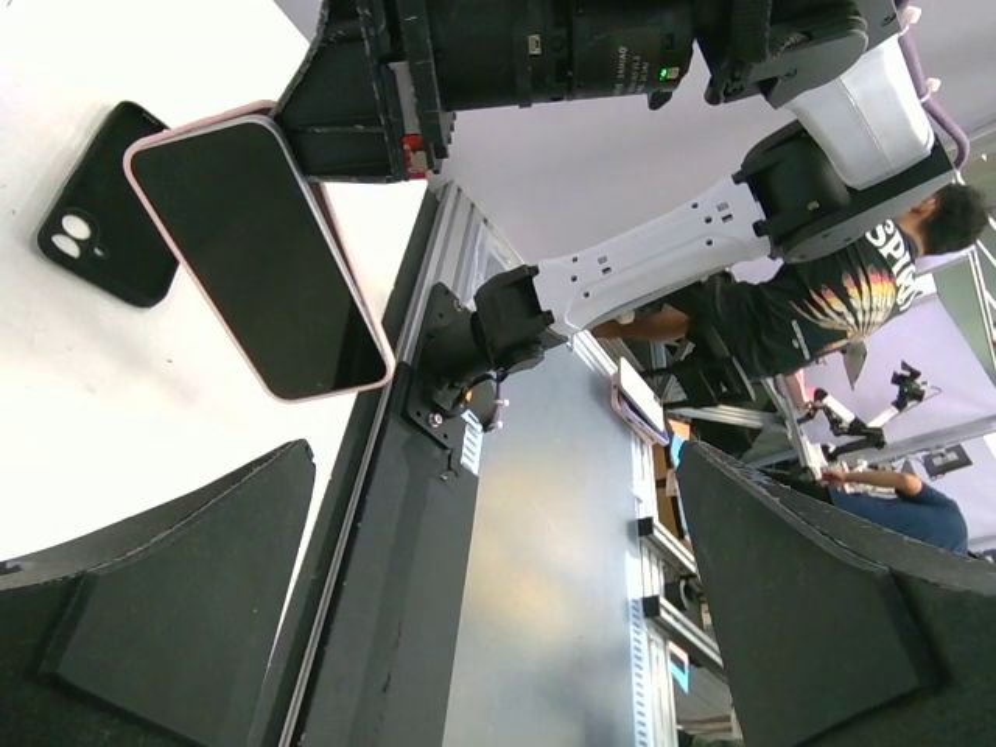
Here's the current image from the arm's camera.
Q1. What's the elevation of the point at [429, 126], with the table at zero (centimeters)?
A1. 25.1

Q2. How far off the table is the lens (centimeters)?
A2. 36.1

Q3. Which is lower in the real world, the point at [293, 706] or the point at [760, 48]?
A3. point at [293, 706]

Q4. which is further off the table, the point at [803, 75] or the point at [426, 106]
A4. point at [803, 75]

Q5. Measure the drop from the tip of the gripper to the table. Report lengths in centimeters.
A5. 28.2

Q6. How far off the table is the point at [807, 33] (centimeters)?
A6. 39.1

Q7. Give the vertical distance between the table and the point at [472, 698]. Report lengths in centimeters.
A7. 0.0

